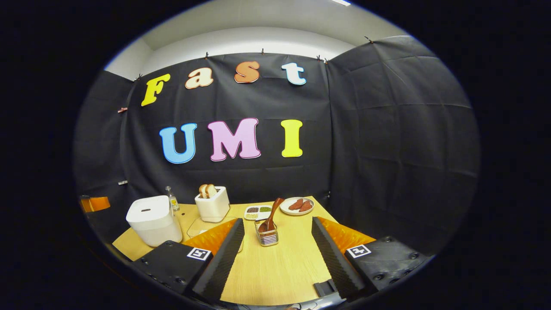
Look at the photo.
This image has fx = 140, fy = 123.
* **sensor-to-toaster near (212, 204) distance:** 603mm
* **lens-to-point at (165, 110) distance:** 745mm
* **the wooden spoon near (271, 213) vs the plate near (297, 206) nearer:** the wooden spoon
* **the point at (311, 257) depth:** 358mm
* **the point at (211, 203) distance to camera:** 600mm
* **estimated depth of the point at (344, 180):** 996mm
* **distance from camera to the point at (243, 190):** 974mm
